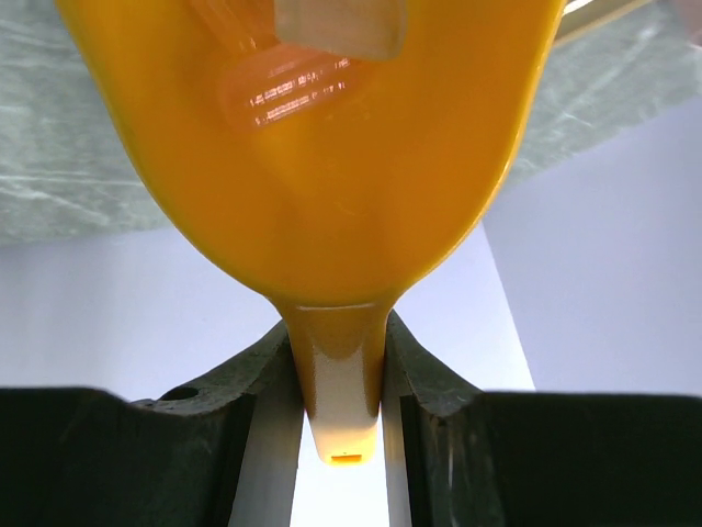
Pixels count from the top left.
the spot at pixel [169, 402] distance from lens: 6.7 cm
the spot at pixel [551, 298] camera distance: 72.7 cm
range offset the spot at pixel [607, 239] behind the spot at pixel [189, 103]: 57.4 cm
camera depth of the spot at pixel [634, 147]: 60.6 cm
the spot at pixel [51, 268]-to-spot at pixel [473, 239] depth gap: 34.8 cm
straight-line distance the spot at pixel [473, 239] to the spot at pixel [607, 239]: 21.6 cm
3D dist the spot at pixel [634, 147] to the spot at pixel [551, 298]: 26.3 cm
